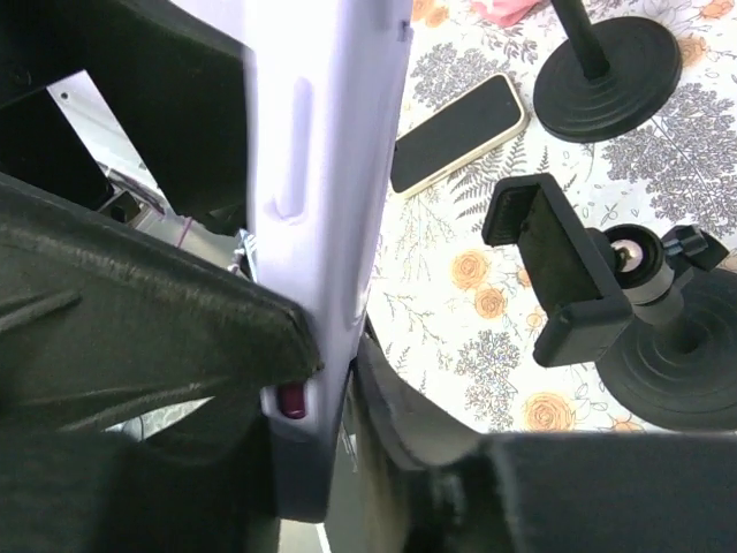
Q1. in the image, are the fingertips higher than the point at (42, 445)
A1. yes

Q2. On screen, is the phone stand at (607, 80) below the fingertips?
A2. no

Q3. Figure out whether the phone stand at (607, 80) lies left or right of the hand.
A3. right

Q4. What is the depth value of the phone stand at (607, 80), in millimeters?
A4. roughly 409mm

